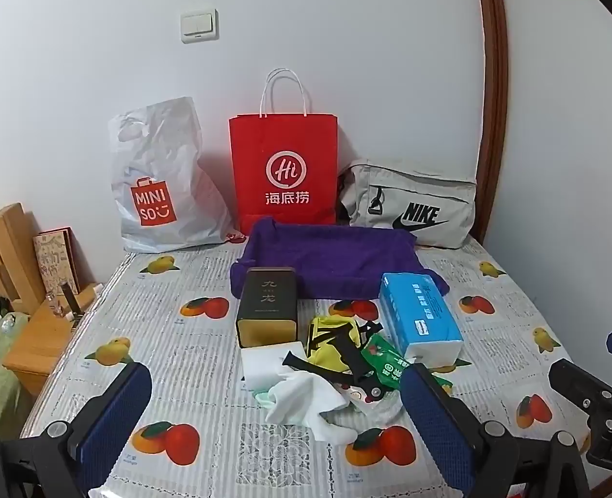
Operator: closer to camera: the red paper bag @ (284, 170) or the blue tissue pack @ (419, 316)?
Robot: the blue tissue pack
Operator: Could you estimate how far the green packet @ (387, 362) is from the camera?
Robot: 13.0 in
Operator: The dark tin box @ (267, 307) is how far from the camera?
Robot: 15.1 in
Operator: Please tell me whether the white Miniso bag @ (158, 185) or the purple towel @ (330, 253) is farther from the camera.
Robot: the purple towel
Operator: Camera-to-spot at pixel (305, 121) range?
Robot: 23.0 in
